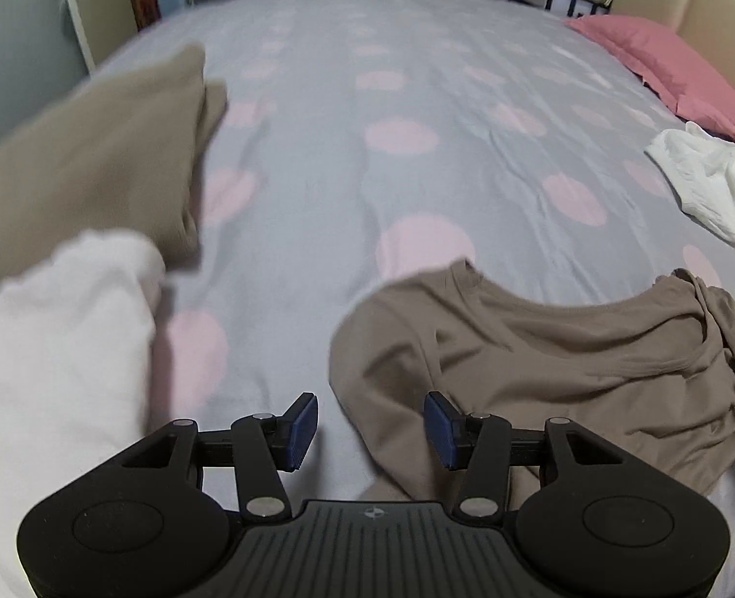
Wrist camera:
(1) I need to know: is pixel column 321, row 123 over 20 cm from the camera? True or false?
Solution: True.
